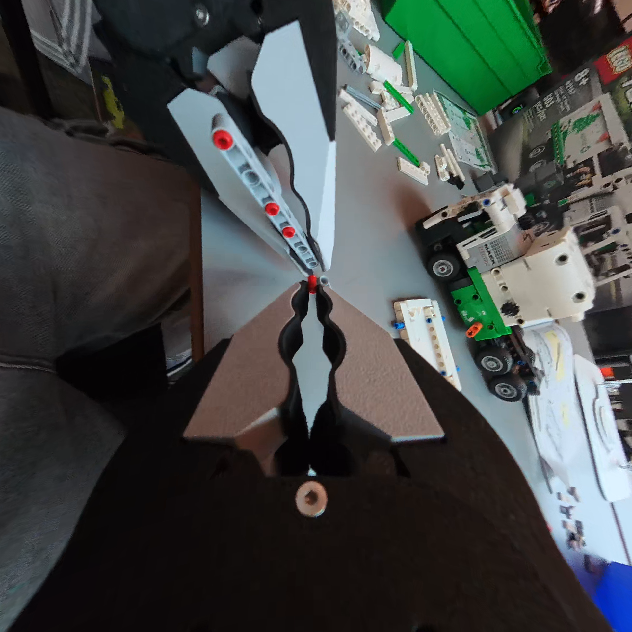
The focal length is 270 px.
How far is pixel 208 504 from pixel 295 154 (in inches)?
5.13

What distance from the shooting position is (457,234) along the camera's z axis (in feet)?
0.767

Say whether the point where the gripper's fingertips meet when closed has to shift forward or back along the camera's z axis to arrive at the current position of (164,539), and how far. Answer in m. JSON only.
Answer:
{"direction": "back", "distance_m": 0.108}

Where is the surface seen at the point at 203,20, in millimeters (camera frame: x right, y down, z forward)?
(-42, -111, 100)

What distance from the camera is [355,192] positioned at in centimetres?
23.3

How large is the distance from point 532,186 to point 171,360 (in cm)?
79.9

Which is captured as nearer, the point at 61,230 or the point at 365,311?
the point at 365,311

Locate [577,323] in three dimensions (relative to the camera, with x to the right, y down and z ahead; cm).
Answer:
(53.5, 1.6, 54.3)

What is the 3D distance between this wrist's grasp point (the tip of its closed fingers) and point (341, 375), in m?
0.079

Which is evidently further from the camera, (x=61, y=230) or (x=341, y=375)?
(x=61, y=230)

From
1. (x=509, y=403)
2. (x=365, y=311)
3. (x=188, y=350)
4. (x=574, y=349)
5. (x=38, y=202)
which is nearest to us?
(x=365, y=311)

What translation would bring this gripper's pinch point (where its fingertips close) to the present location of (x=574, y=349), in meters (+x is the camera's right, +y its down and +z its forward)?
(0.480, 0.078, 0.339)

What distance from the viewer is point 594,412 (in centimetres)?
45.3

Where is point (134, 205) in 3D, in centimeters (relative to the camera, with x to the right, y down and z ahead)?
(-19.1, -11.7, 27.9)

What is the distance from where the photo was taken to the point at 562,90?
406 millimetres

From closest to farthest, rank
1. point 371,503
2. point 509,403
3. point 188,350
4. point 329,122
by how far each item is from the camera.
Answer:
point 371,503 < point 329,122 < point 509,403 < point 188,350

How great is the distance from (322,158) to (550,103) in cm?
54.0

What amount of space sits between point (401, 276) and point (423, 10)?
37.2 centimetres

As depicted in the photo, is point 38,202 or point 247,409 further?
point 38,202

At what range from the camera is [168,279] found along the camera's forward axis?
319 mm

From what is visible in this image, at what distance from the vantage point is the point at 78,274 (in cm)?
25.0

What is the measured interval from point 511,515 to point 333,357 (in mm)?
67

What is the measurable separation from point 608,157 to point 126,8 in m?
0.566

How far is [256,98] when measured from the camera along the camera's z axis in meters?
0.110

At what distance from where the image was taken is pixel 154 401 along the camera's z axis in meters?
0.361

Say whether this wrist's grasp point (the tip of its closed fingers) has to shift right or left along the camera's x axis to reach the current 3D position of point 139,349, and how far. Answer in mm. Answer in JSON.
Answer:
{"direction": "left", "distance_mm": 239}

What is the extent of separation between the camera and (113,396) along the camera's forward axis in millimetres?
305
